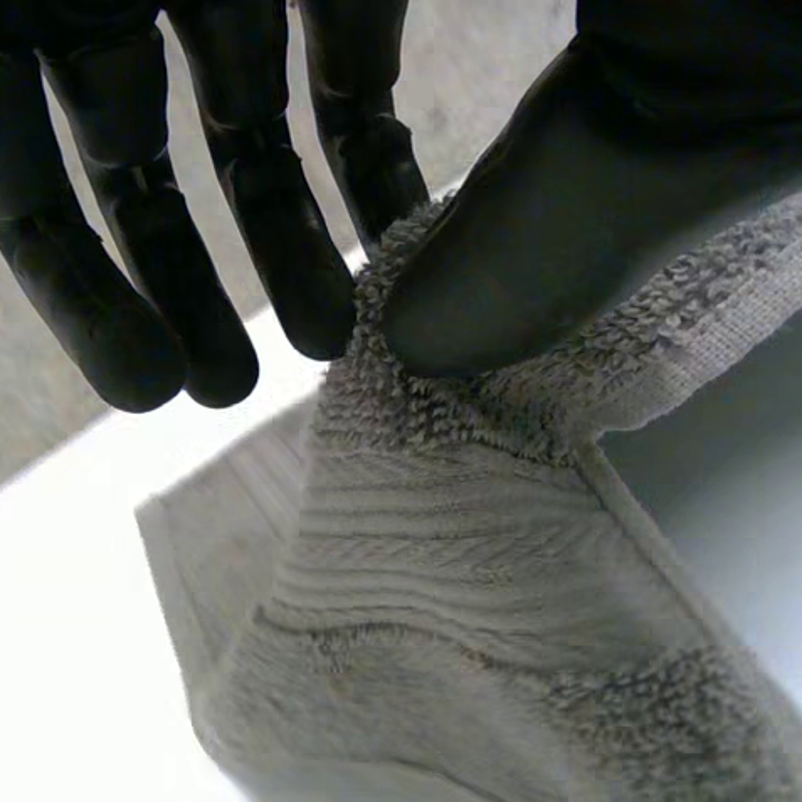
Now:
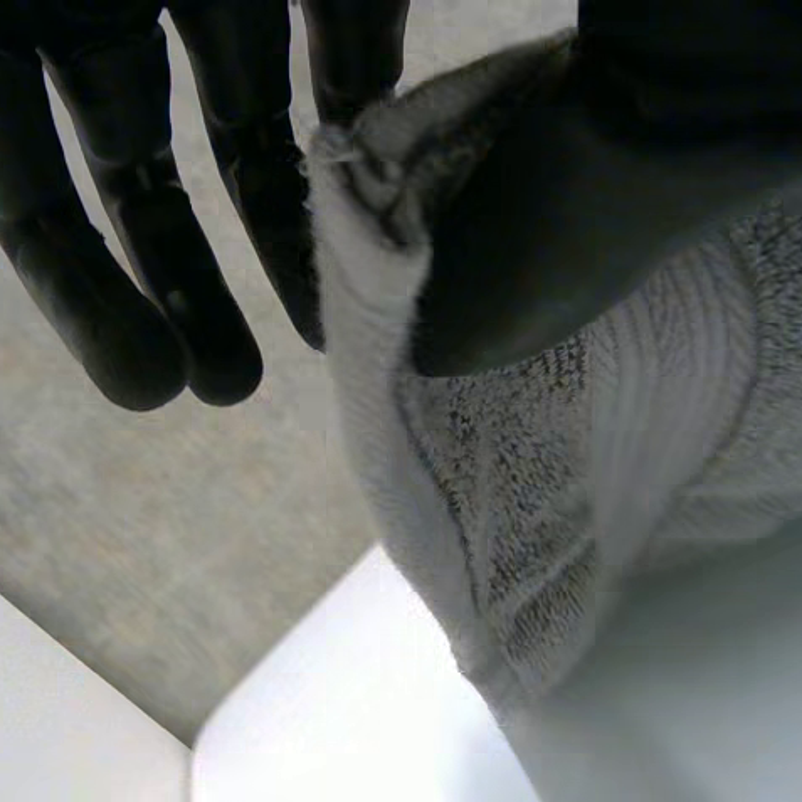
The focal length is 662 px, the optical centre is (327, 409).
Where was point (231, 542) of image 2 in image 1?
out of view
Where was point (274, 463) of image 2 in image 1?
[9, 301]
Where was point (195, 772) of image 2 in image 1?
out of view
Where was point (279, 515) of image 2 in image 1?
[5, 360]
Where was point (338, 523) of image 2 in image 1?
[74, 383]
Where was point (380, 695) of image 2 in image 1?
[53, 549]
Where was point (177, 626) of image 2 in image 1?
out of view
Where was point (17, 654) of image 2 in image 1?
out of view
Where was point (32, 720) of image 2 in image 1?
out of view
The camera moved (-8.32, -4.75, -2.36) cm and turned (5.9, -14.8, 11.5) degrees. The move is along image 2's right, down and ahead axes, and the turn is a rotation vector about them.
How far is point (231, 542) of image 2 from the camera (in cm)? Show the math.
Same point in image 1: out of view, so can't triangulate
Depth by eye: about 70.5 cm
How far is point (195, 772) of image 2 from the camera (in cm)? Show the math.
Same point in image 1: out of view, so can't triangulate
Depth by eye: about 64.4 cm
